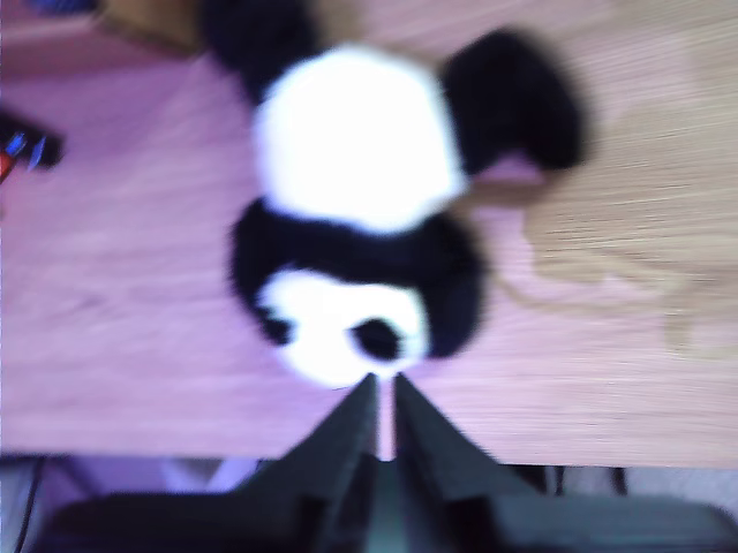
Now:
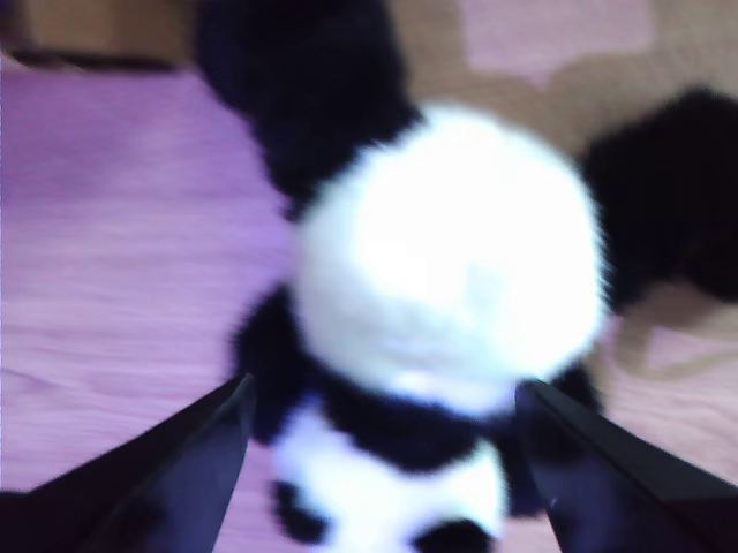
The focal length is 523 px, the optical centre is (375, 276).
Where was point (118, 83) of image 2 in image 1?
[154, 70]
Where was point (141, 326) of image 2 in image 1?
[166, 243]
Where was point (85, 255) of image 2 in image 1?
[129, 193]
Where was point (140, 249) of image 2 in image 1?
[166, 185]
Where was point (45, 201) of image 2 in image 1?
[103, 157]
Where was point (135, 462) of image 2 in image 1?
on the gripper
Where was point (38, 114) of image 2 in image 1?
[101, 97]
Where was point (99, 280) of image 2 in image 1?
[138, 211]
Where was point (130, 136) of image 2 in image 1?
[161, 105]
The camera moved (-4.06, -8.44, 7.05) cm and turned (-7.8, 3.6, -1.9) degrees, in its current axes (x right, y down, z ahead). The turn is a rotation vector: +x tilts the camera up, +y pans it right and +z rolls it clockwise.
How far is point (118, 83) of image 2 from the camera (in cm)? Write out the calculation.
Match in image 1: (154, 70)
Lens distortion: small
Corrected for the turn = (154, 70) rotated by (7.8, -3.6, 1.9) degrees = (106, -34)
Parallax in y = -34 - 83 = -117 px
Pixels from centre = -34 - 276 = -310 px
Depth = (focal length · move down - pixels from centre · move ahead) / parallax = (523 · (-8.44) - (-310) · 7.05) / (-117) = (-4414.12 - (-2185.5)) / (-117) = -2228.62 / (-117) = 19.0 cm
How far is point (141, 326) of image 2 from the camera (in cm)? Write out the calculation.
Match in image 1: (166, 243)
Lens distortion: small
Corrected for the turn = (166, 243) rotated by (7.8, -3.6, 1.9) degrees = (125, 161)
Parallax in y = 161 - 326 = -165 px
Pixels from centre = 161 - 276 = -115 px
Depth = (focal length · move down - pixels from centre · move ahead) / parallax = (523 · (-8.44) - (-115) · 7.05) / (-165) = (-4414.12 - (-810.75)) / (-165) = -3603.37 / (-165) = 21.8 cm
